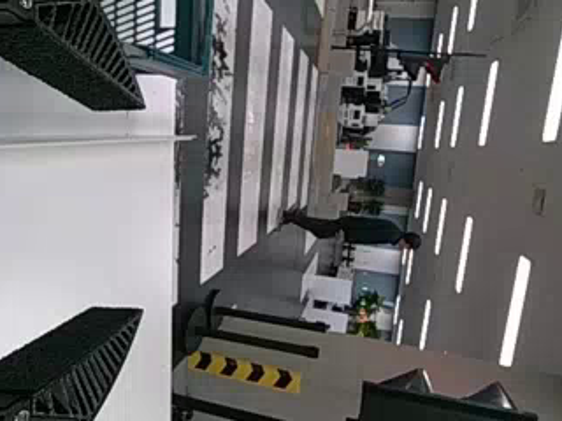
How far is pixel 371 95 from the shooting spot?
30.923 ft

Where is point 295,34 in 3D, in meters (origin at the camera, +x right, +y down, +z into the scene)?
(0.177, -2.106, 4.511)

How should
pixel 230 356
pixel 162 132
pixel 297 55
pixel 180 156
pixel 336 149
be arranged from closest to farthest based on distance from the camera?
pixel 162 132 < pixel 180 156 < pixel 230 356 < pixel 297 55 < pixel 336 149

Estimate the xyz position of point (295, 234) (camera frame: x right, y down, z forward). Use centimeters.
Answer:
(23.5, 37.5, 606.1)

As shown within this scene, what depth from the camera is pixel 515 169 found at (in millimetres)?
4452

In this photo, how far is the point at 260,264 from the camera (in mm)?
4253

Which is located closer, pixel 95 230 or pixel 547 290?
pixel 95 230

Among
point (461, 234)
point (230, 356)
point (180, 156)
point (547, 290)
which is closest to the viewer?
point (180, 156)

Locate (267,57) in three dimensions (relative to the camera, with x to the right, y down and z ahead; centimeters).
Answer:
(-12.5, -145.3, 358.0)

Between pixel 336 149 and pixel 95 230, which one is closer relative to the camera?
pixel 95 230

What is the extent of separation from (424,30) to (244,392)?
1390.1 centimetres

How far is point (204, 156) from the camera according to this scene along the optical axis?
8.360 feet

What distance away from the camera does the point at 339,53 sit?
20.914ft

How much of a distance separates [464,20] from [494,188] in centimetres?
519.2

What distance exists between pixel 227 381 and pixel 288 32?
11.726 ft

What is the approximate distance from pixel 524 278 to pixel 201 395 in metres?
3.264

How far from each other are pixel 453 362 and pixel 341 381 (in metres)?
0.977

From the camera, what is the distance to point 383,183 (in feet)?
45.472

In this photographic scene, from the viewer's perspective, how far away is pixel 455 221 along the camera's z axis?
7109 mm

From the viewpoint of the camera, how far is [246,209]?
351.9cm

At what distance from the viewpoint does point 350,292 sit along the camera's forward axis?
25.208ft

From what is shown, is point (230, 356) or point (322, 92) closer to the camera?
point (230, 356)

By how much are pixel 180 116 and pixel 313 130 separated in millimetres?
4562
